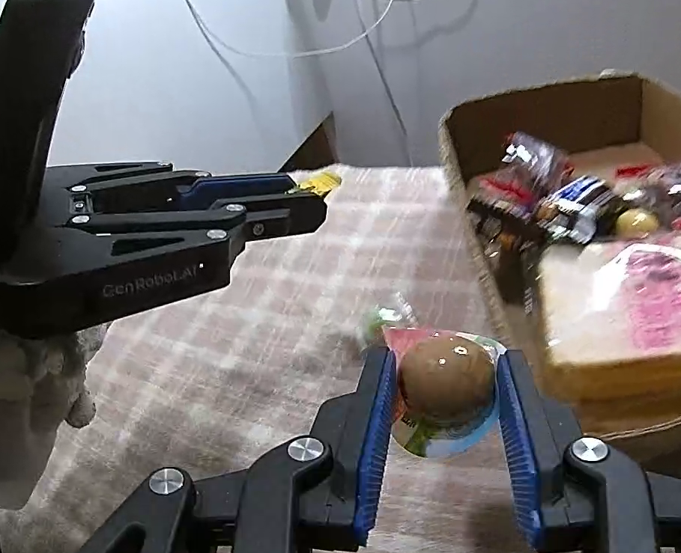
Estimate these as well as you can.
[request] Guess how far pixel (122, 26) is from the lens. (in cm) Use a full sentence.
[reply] Relative to the camera, pixel (122, 26) sits at a depth of 44.1 centimetres.
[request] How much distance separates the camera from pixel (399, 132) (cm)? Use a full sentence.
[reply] Pixel (399, 132) sits 81.4 centimetres from the camera.
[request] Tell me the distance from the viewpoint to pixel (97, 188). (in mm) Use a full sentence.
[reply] From where the picture was taken, pixel (97, 188) is about 188 millimetres away.
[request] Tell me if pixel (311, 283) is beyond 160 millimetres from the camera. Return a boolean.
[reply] true
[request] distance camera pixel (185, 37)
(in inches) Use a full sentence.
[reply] The distance from the camera to pixel (185, 37) is 20.7 inches.
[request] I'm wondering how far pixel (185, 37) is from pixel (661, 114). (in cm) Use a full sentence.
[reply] The Euclidean distance from pixel (661, 114) to pixel (185, 37) measures 55.1 centimetres.
